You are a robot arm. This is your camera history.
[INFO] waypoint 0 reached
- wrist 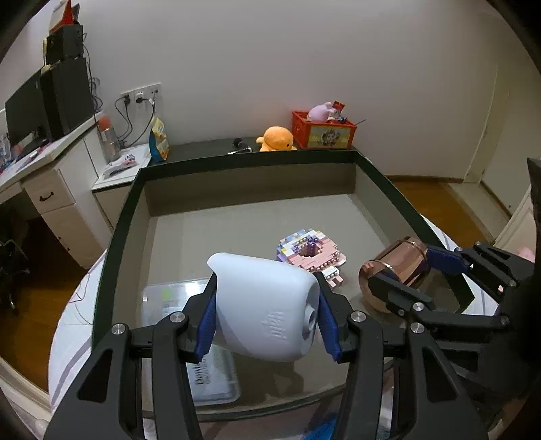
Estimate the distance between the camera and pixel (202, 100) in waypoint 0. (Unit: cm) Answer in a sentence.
The z-distance from the camera to pixel (202, 100) in waypoint 0 is 94.0 centimeters.
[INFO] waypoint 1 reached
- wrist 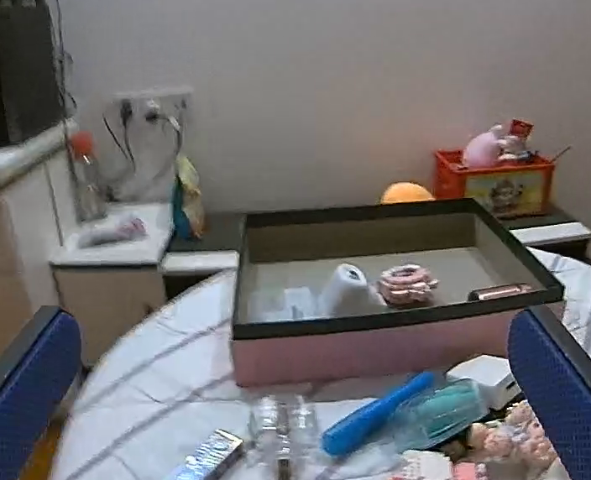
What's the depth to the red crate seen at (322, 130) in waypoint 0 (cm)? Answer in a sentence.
The depth of the red crate seen at (322, 130) in waypoint 0 is 99.4 centimeters.
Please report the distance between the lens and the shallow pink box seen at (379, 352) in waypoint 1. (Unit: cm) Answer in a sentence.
The camera is separated from the shallow pink box seen at (379, 352) in waypoint 1 by 40.1 centimeters.
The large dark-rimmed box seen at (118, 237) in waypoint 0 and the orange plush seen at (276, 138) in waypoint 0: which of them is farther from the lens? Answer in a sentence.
Of the large dark-rimmed box seen at (118, 237) in waypoint 0 and the orange plush seen at (276, 138) in waypoint 0, the camera is farther from the orange plush.
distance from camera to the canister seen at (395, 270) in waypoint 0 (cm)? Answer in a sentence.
From the look of it, the canister seen at (395, 270) in waypoint 0 is 12.1 centimeters from the camera.
